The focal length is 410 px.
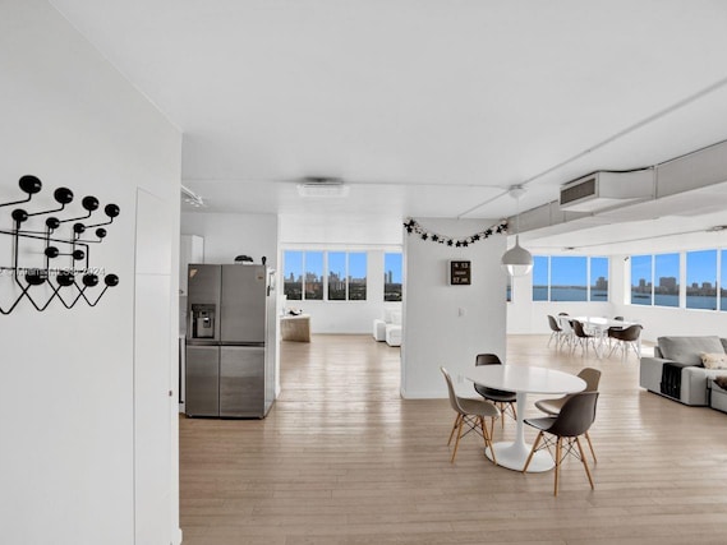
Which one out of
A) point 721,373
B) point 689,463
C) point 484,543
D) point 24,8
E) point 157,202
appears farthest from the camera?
point 721,373

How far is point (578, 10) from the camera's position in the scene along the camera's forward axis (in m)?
1.44

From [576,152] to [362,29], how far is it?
7.02 ft

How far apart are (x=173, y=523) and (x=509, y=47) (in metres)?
3.19

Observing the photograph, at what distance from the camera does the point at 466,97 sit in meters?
2.13

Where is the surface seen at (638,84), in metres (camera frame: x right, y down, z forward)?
(1.31, -0.90, 1.97)

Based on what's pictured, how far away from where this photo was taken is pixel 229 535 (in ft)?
8.90

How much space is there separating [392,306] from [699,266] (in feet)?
25.9

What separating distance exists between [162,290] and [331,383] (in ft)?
15.4

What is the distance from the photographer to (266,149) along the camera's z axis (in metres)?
2.98

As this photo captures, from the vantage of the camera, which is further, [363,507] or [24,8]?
[363,507]

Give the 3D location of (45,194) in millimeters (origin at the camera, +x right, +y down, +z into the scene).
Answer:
(-1080, -264, 1354)

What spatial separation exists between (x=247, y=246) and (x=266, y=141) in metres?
3.10

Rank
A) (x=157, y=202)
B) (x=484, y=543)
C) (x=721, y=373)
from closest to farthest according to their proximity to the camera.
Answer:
1. (x=157, y=202)
2. (x=484, y=543)
3. (x=721, y=373)

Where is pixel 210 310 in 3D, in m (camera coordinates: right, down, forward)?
(-1.90, 0.47, 4.97)

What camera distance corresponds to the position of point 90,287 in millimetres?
1602

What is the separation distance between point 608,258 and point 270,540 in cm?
1343

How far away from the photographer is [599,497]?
332cm

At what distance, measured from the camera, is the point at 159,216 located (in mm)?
2267

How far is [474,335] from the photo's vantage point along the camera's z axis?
6.07 meters

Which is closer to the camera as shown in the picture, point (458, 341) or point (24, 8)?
point (24, 8)

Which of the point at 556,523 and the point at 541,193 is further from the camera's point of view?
the point at 541,193

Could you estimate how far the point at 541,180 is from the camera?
3843mm
